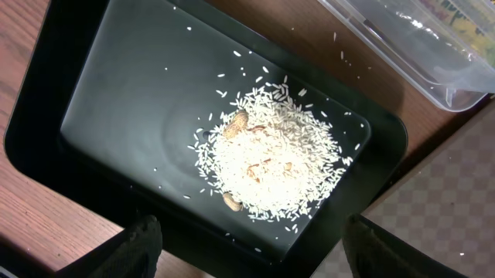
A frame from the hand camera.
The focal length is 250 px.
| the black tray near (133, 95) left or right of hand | left |
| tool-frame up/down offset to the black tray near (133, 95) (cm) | up 1 |
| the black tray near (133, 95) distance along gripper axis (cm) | 15 |
